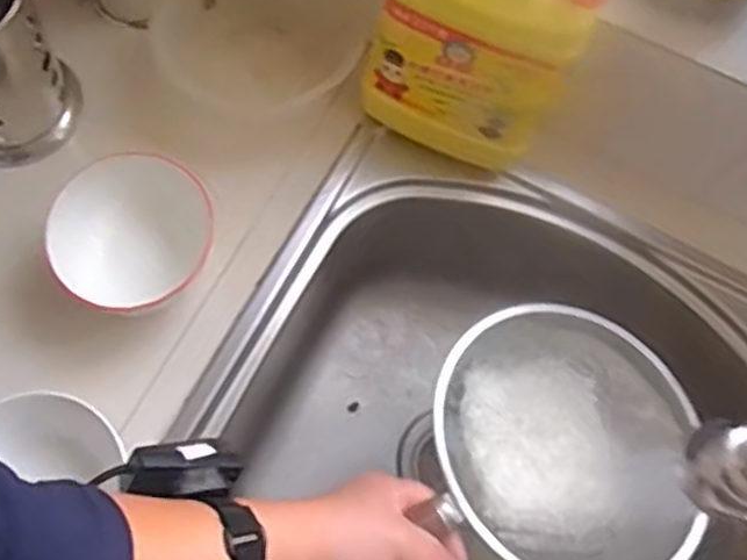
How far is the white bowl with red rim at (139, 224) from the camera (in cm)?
64.2
